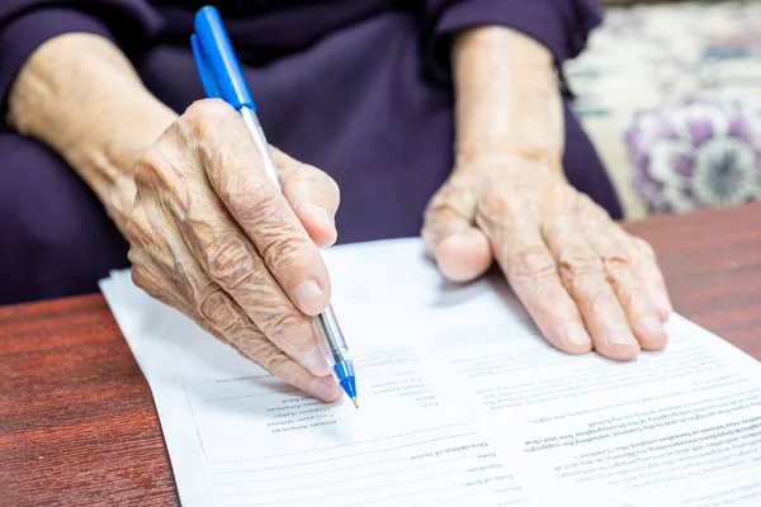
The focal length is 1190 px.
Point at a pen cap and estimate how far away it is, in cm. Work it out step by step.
Pixel: (221, 58)
Opposite edges: (201, 9), (241, 107)
Size in the image = √((241 − 201)² + (107 − 9)²) = 106 px
True size ≈ 3.7 cm
Depth = focal length × true size ÷ size in the image = 1190 × 3.7 ÷ 106 = 41.5 cm
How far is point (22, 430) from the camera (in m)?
0.368
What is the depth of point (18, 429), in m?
0.368
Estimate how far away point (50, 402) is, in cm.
38.2
